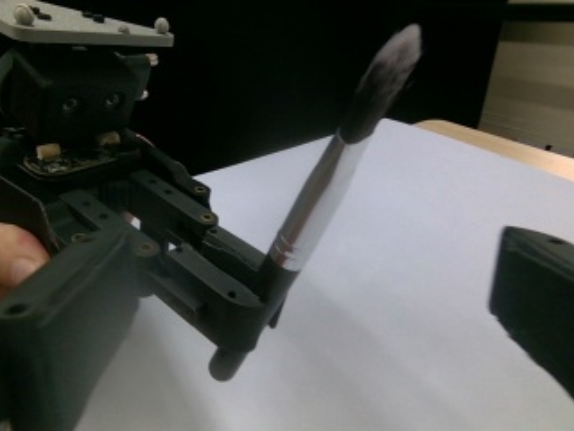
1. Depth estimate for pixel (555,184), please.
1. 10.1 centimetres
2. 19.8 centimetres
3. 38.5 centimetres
3
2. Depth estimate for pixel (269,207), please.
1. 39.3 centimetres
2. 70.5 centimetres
1
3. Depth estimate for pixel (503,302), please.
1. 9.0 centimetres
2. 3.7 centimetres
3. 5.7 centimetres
1
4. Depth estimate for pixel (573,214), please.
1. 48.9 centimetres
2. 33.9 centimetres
2
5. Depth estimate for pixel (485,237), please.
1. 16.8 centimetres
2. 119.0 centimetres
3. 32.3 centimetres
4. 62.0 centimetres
3
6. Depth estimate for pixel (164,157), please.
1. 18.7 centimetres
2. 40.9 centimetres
1
